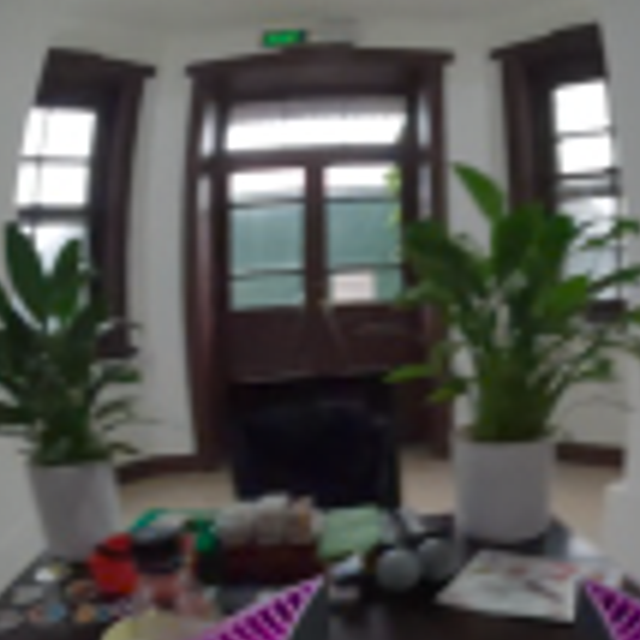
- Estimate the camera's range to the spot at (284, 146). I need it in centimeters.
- Close to 387.6 centimeters.
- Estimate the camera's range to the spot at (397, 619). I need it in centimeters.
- Close to 53.5 centimeters.
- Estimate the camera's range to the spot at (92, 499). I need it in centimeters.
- Close to 74.0 centimeters.
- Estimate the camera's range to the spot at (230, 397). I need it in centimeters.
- Close to 132.1 centimeters.
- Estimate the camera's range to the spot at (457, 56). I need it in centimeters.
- Close to 345.4 centimeters.
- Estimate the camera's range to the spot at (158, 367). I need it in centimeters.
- Close to 360.7 centimeters.
